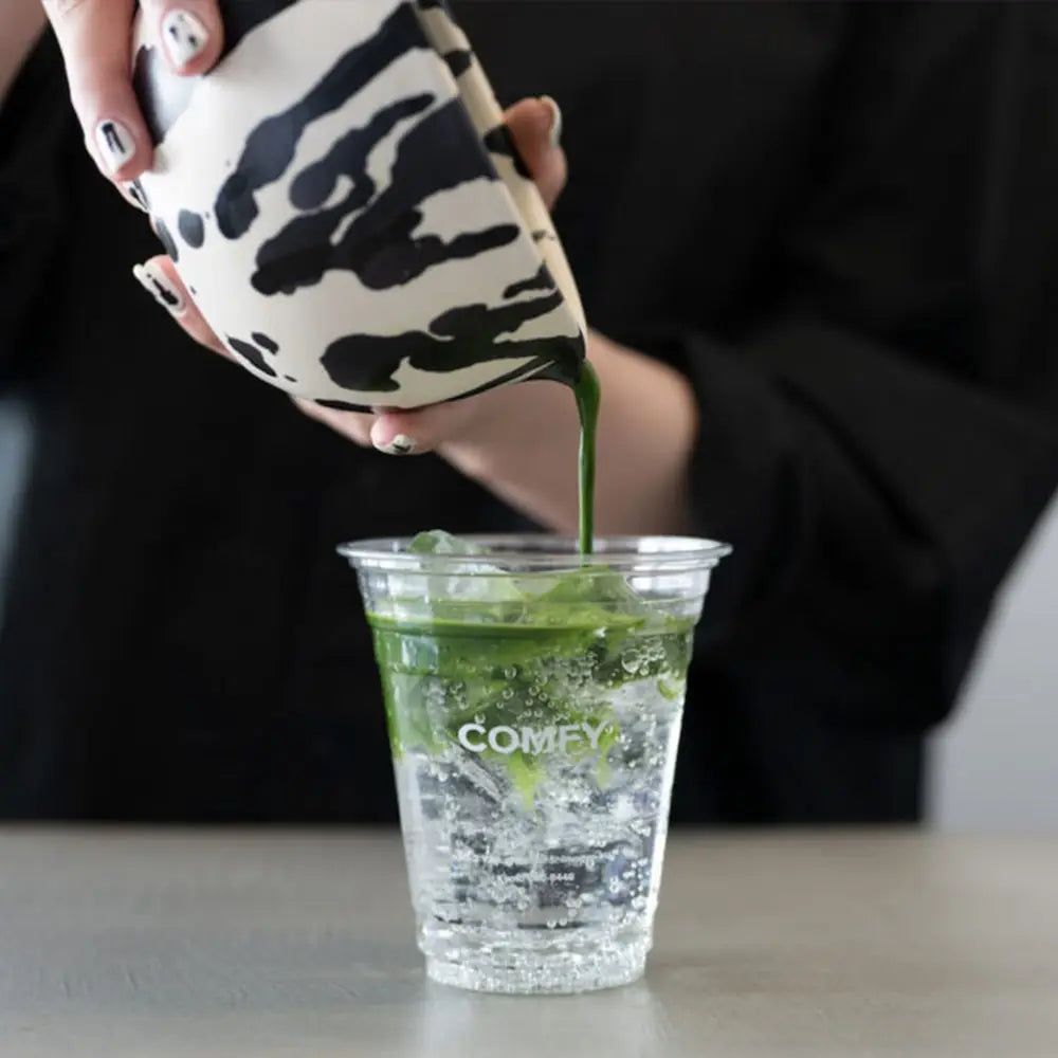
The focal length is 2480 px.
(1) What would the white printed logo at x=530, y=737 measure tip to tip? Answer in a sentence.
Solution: Lengthwise, the white printed logo at x=530, y=737 comes in at around 33 mm.
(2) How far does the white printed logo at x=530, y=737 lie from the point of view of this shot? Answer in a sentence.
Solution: The camera is separated from the white printed logo at x=530, y=737 by 569 mm.
